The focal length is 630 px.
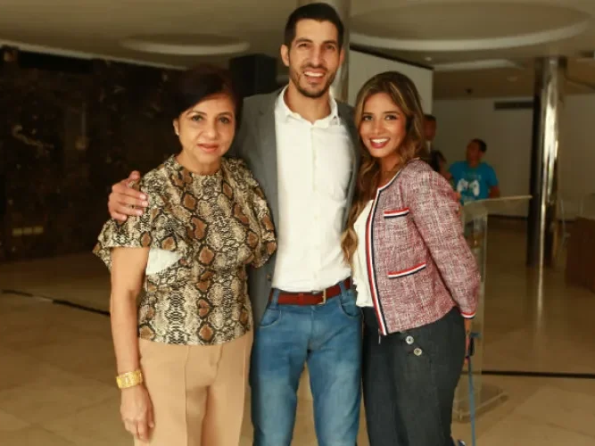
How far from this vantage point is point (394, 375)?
1887mm

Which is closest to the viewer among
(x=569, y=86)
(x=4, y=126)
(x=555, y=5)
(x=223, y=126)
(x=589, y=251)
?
(x=223, y=126)

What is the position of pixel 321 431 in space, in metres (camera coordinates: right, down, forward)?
(0.08, 0.68, 2.06)

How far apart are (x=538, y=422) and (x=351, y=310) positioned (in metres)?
2.01

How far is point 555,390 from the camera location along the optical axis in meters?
3.88

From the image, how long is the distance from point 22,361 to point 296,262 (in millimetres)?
3345

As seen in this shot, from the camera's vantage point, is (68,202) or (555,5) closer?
(555,5)

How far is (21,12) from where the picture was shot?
629 centimetres

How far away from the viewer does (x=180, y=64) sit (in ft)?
32.2

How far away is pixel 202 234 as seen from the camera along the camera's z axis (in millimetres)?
1682

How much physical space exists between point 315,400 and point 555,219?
7.28 m

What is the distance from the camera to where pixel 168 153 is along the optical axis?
412 inches

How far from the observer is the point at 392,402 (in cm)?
196

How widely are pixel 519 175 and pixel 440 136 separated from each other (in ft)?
7.30

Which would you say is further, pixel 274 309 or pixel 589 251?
pixel 589 251

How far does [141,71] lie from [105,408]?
7.06 m

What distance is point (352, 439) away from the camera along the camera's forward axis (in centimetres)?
206

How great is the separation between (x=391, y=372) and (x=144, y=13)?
5211mm

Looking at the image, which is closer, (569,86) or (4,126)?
(4,126)

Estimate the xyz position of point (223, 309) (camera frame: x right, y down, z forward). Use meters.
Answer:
(-0.20, 0.24, 1.74)

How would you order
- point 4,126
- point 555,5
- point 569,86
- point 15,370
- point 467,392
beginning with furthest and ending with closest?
point 569,86
point 4,126
point 555,5
point 15,370
point 467,392

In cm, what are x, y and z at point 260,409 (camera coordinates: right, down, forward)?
(-12, 59, 199)

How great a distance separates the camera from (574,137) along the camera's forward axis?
1347 cm
